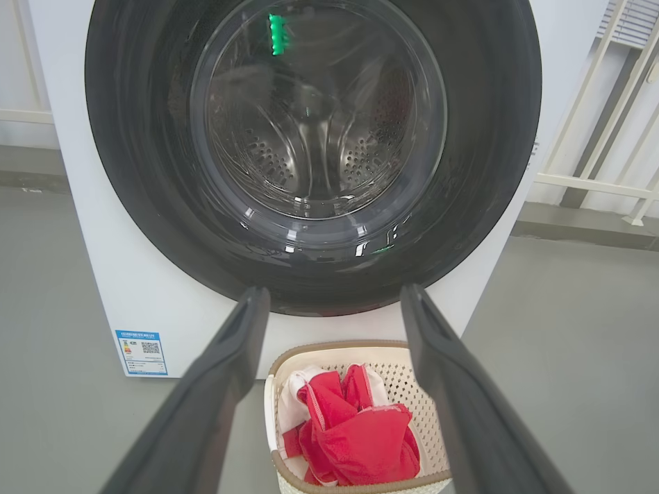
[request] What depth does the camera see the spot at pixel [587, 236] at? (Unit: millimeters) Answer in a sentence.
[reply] Seen from the camera, the spot at pixel [587, 236] lies at a depth of 1359 mm.
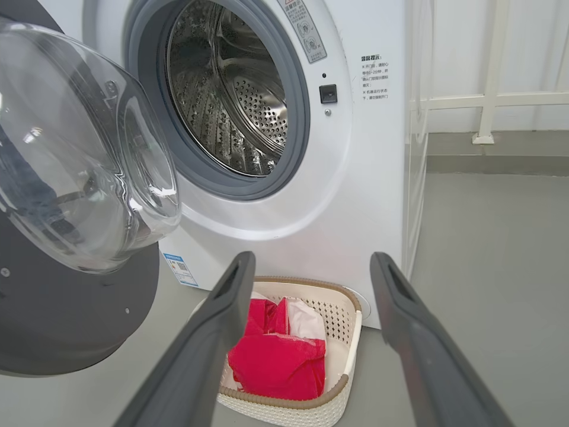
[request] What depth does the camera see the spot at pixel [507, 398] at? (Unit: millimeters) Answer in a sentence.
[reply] Seen from the camera, the spot at pixel [507, 398] lies at a depth of 398 mm.
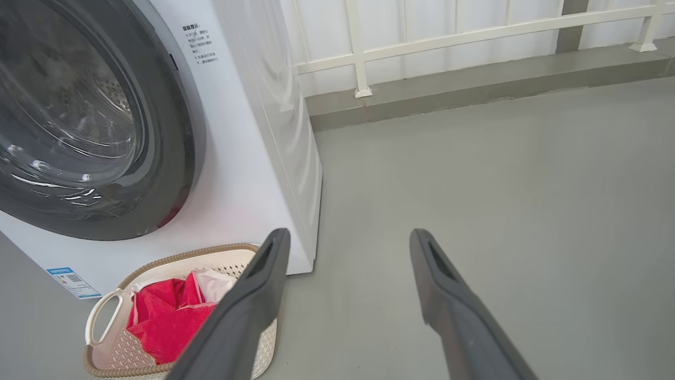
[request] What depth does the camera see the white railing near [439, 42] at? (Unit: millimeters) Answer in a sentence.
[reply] Seen from the camera, the white railing near [439, 42] lies at a depth of 1052 mm.
